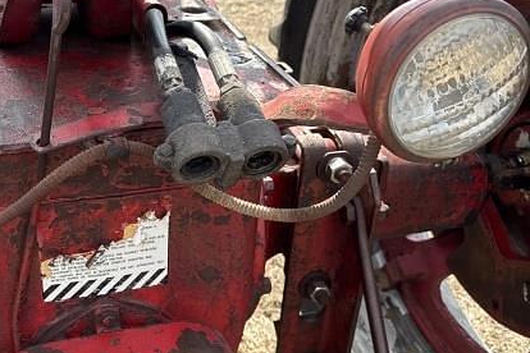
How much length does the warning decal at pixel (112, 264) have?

12.4 cm

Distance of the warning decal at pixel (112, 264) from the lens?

108.9 cm

